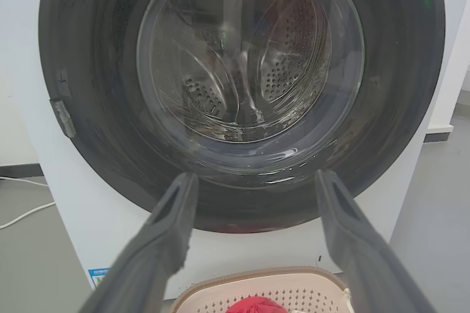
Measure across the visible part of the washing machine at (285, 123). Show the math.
Physical span ≈ 54.4 cm
Edge pixels: (27, 123), (425, 123)
Span in pixels = 425 - 27 = 398 px
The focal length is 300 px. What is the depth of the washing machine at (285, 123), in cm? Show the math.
Depth = focal length × physical span / span in pixels = 300 × 54.4 / 398 = 41.0 cm
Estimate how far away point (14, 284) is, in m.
0.668
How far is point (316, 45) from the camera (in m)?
0.433
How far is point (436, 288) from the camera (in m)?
0.677
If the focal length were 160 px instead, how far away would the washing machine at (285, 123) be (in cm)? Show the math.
Depth = focal length × physical span / span in pixels = 160 × 54.4 / 398 = 21.9 cm
